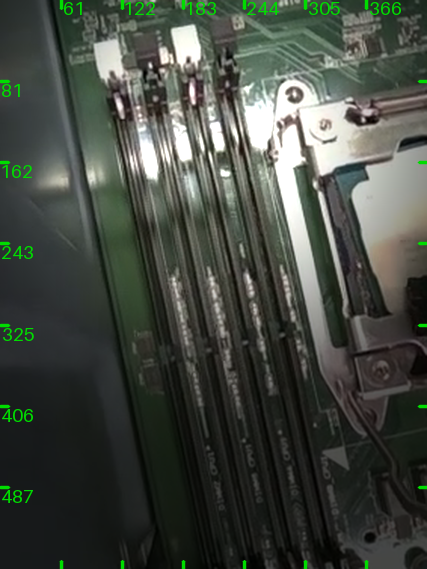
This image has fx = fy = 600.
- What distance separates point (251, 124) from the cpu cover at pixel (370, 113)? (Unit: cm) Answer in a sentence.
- Going straight from point (251, 124) to the cpu cover at pixel (370, 113) covers 3.3 cm.
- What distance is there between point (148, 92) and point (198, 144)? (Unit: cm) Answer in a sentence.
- Measured point to point, point (148, 92) and point (198, 144) are 1.9 cm apart.
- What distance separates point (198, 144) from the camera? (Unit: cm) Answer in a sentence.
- Relative to the camera, point (198, 144) sits at a depth of 17.3 cm.
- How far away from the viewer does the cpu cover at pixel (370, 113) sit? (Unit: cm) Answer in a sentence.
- The cpu cover at pixel (370, 113) lies at roughly 17.1 cm from the camera.
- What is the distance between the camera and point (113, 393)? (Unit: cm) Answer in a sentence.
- Point (113, 393) appears at a camera distance of 15.2 cm.
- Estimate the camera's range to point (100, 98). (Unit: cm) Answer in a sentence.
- In this image, the depth of point (100, 98) is roughly 17.6 cm.
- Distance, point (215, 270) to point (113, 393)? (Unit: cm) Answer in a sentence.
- In the real scene, point (215, 270) and point (113, 393) are separated by 4.4 cm, point to point.
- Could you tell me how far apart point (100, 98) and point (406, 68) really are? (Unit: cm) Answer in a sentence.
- From point (100, 98) to point (406, 68) it is 8.9 cm.
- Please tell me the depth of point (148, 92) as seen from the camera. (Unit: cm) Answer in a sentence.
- Measured from the camera, point (148, 92) is 17.0 cm away.
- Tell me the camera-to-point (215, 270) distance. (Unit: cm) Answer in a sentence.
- The range from the camera to point (215, 270) is 16.8 cm.
